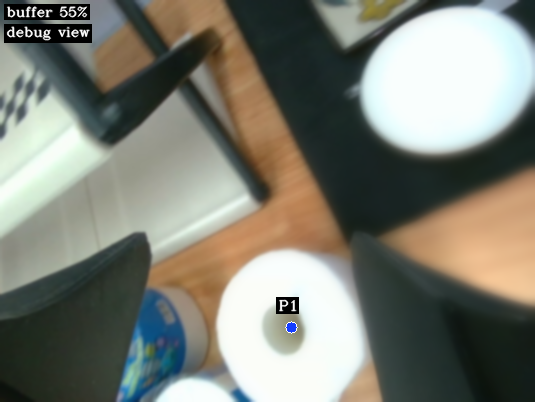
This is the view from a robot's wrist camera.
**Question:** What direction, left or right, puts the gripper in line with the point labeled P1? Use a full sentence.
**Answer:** Measured against the claw, the point labeled P1 lies right.

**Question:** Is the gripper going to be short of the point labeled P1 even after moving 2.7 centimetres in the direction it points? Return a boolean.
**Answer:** false

